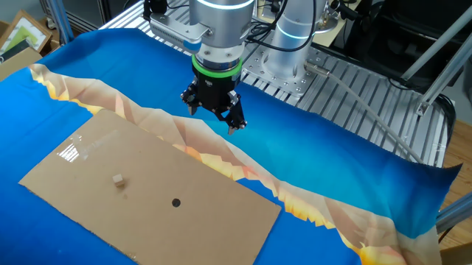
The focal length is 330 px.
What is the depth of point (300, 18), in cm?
96.4
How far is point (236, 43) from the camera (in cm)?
52.3
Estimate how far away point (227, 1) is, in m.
0.456
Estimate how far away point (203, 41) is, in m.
0.518
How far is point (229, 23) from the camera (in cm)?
48.9
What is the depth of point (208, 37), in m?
0.509
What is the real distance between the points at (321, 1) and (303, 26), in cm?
8.5
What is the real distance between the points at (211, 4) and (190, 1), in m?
0.055
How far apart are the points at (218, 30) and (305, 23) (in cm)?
56.0
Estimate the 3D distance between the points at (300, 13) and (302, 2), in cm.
3.2
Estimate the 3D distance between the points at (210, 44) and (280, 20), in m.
0.571
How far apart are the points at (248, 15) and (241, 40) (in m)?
0.041
